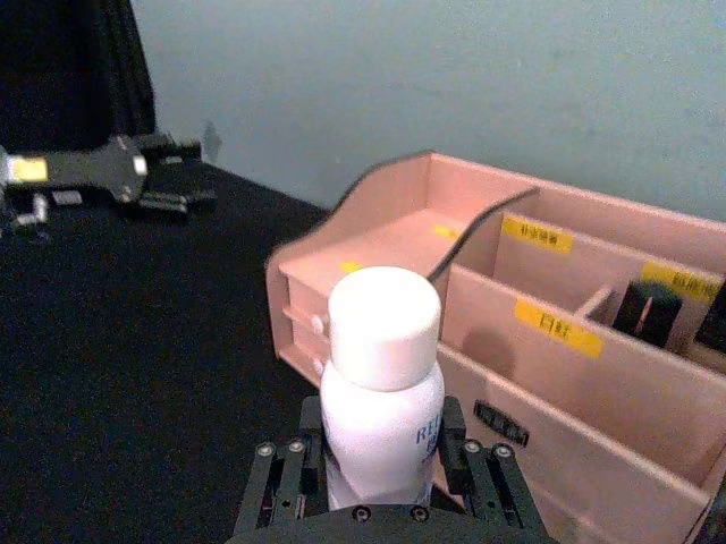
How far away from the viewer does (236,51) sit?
676 mm

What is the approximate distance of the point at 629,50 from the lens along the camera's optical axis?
0.341m

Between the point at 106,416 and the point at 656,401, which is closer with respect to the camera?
the point at 656,401

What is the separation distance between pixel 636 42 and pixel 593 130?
0.229ft

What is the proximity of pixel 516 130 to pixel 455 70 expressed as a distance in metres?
0.089

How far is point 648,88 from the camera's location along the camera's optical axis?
34.2 cm

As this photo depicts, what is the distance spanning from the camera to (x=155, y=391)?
33.0cm

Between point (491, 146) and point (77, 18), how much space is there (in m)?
0.801

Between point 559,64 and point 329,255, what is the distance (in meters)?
0.257

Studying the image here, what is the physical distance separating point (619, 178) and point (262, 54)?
502 millimetres

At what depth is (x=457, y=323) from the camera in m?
0.298

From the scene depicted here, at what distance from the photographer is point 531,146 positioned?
0.422m

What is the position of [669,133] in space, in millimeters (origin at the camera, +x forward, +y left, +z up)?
(343, -240, 108)

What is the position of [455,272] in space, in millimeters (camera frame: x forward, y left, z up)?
(285, -61, 0)

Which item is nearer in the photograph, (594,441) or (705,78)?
(594,441)

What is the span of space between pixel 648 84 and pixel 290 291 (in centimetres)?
31.8

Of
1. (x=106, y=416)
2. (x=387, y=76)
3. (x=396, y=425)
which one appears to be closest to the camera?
(x=396, y=425)

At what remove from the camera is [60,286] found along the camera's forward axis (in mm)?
456

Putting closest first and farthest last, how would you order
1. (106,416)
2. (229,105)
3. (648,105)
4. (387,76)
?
1. (106,416)
2. (648,105)
3. (387,76)
4. (229,105)

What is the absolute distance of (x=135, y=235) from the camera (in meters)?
0.568

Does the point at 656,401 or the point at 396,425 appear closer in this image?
the point at 396,425

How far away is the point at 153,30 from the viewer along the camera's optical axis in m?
0.818

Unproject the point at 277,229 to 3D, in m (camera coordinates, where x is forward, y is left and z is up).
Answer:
(0.591, 0.110, 0.057)
